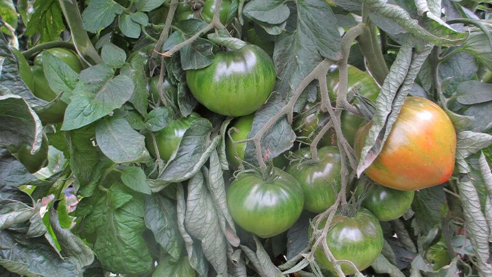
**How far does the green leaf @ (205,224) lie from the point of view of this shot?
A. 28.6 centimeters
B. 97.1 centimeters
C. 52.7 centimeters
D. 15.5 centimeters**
C.

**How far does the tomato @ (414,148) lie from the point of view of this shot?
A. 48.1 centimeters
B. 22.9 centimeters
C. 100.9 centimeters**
A.

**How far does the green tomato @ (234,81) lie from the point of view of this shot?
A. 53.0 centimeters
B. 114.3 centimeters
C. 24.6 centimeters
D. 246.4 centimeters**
A.

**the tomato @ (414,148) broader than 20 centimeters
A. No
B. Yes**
A.

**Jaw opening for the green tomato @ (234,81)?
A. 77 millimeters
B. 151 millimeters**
A.

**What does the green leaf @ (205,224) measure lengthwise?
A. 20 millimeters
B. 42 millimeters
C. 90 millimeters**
C.

